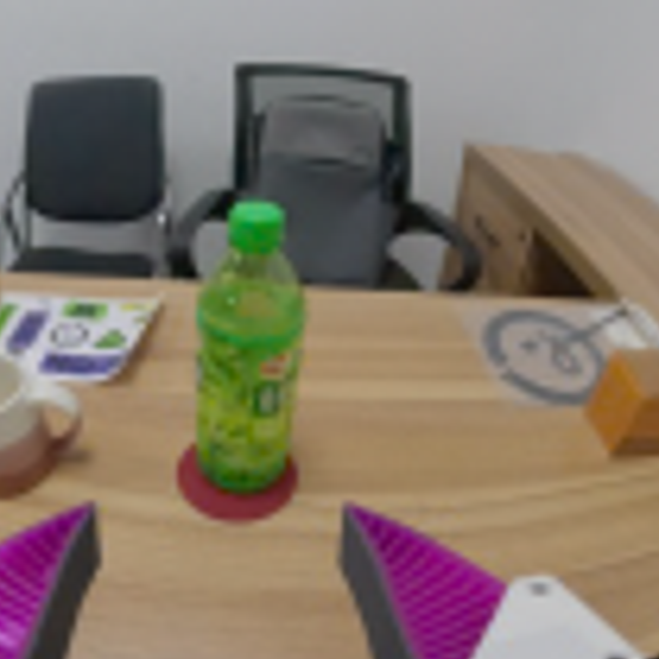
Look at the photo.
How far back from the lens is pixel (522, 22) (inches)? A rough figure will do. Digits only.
57
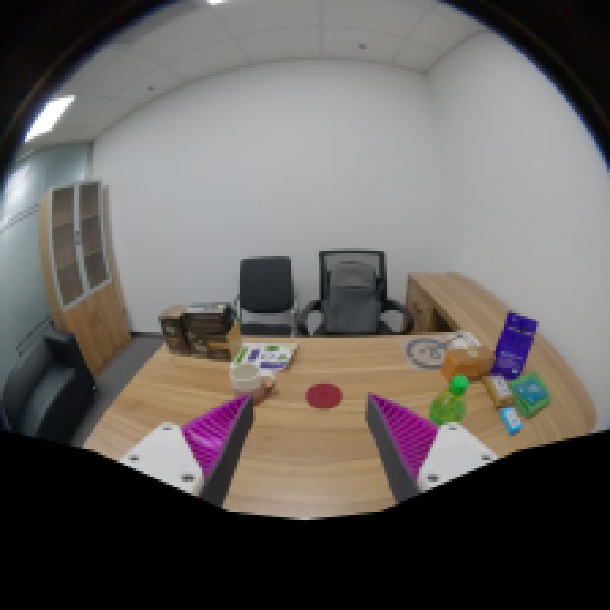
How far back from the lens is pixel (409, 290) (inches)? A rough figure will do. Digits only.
56
